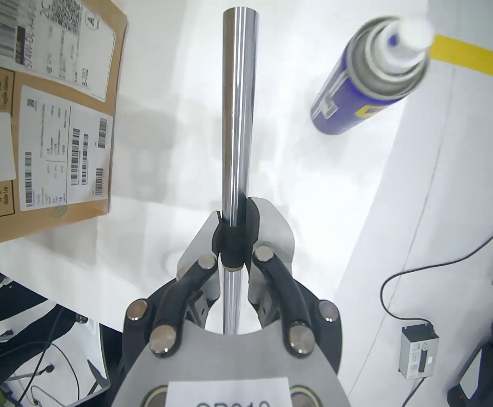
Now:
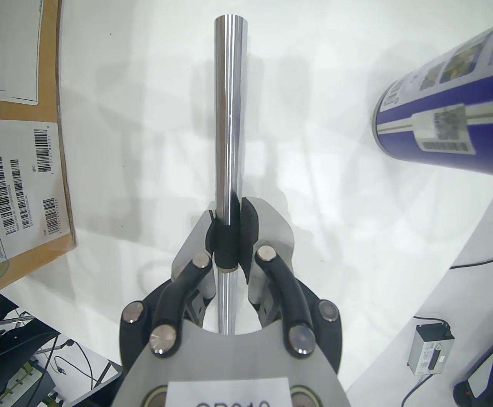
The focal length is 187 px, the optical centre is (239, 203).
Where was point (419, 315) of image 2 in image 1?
[402, 316]
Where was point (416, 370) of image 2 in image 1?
[407, 374]
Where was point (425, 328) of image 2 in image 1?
[410, 329]
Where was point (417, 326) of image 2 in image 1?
[403, 328]
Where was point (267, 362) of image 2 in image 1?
on the gripper
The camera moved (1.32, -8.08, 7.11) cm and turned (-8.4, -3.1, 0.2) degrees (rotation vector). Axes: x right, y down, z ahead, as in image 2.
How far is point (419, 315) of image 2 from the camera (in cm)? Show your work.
Match in image 1: (402, 316)
Lens distortion: too large to triangulate
Depth ≈ 68.7 cm
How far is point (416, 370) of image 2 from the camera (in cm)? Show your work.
Match in image 1: (407, 374)
Lens distortion: too large to triangulate
Depth ≈ 66.6 cm
